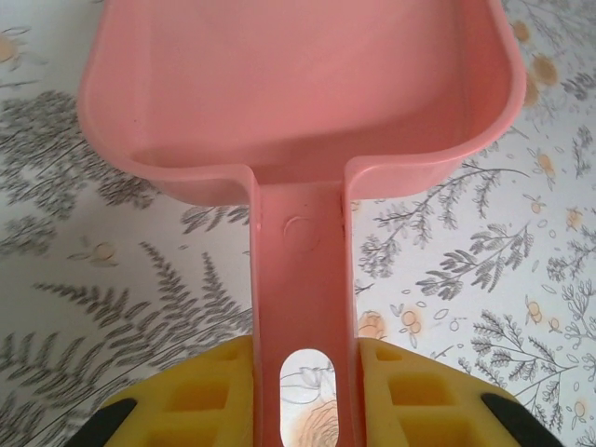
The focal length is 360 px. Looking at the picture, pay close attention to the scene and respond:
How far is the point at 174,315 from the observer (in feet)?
0.54

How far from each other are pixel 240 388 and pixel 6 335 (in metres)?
0.12

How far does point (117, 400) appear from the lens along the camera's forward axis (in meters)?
0.07

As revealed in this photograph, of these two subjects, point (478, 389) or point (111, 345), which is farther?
point (111, 345)

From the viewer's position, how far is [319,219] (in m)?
0.09

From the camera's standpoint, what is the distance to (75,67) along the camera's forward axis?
0.17 metres

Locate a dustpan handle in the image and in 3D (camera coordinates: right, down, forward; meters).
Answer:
(304,279), at (0.001, 0.014, 0.090)

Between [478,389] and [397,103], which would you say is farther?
[397,103]

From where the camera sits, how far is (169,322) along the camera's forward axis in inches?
6.36

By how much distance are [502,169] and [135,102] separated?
0.794 feet

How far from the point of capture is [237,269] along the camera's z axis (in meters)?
0.18

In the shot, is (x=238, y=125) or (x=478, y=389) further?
(x=238, y=125)

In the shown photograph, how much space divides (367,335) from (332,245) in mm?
120

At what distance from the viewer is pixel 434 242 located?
0.731ft

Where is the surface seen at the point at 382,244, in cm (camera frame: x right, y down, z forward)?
(4.7, 1.2, 21.0)

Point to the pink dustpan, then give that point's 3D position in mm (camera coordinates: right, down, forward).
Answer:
(298, 92), at (-1, -49, 134)

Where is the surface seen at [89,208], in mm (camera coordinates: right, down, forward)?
(-94, -7, 160)

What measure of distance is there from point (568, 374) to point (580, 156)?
17.4 centimetres

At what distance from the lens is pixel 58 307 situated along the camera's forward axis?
148 mm
